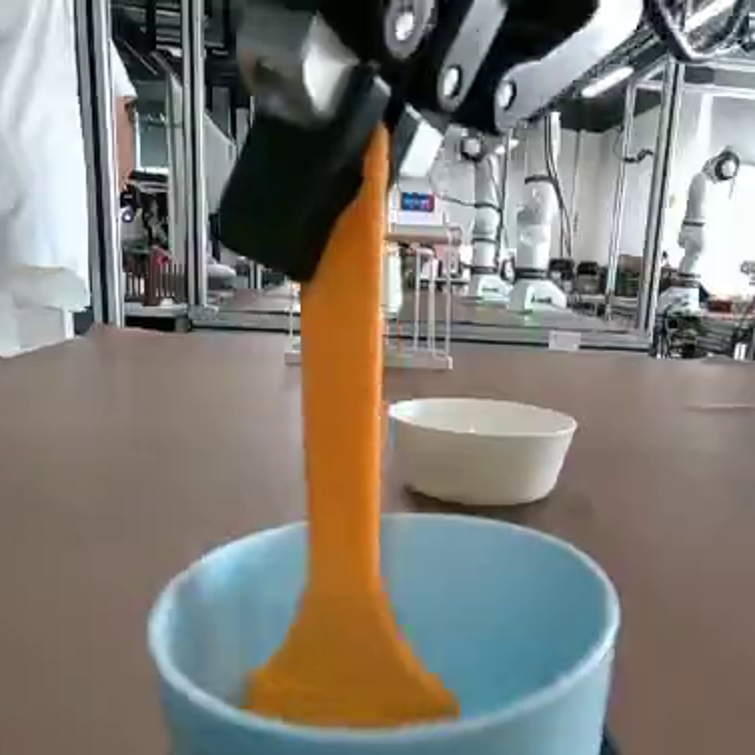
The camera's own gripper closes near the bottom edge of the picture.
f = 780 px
- For alignment with the brush located at [339, 483], how should the TCP move sideways and vertically in the tool frame?
1. left: 0.01 m, up: 0.06 m
2. left: 0.01 m, down: 0.06 m
- 1.
- To center the gripper's aim on the blue cup located at [383, 741], which vertical direction in the camera picture?
1. up
2. down
- 1.
